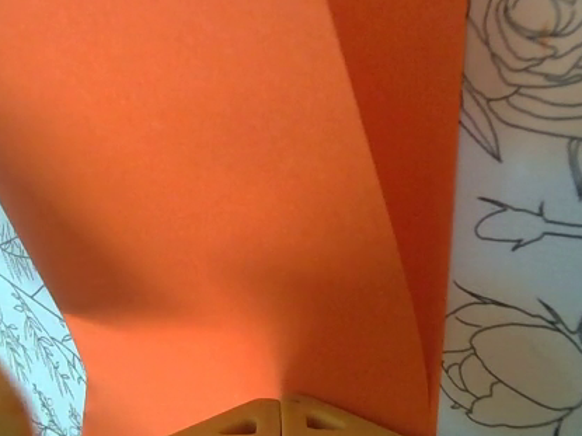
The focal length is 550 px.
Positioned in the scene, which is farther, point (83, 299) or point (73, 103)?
point (83, 299)

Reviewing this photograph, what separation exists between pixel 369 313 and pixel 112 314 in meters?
0.066

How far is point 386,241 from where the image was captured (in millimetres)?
68

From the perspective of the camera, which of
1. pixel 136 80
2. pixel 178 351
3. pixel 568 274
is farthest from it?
pixel 178 351

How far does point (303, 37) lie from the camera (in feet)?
0.210

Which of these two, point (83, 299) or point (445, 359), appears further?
point (83, 299)

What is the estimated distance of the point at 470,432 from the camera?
7.0 cm

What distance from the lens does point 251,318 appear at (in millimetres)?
89

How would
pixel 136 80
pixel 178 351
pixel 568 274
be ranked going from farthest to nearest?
pixel 178 351 > pixel 136 80 > pixel 568 274

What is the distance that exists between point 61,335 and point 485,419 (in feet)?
0.413

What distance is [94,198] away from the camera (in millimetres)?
102

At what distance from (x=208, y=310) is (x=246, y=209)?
0.081 feet

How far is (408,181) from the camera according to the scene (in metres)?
0.064

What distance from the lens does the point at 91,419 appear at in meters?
0.148

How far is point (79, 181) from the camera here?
0.336 ft

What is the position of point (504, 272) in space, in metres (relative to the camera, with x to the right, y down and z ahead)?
(0.024, 0.006, 0.062)

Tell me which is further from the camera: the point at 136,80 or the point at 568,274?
the point at 136,80

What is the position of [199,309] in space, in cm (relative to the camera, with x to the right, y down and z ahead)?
(-1.6, 1.6, 9.7)

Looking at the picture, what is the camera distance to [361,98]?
0.207 ft

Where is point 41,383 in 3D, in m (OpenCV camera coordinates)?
(-0.082, 0.054, 0.178)

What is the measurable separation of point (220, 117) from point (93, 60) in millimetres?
26

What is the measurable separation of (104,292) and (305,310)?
54 mm
